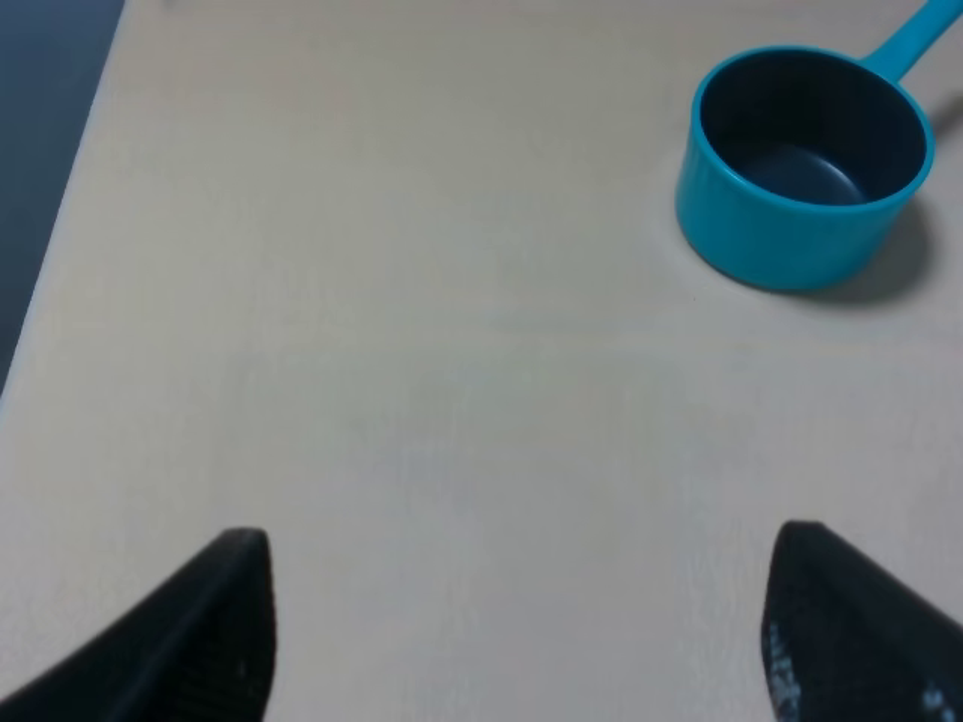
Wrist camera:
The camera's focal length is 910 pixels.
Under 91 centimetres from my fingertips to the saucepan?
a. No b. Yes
b.
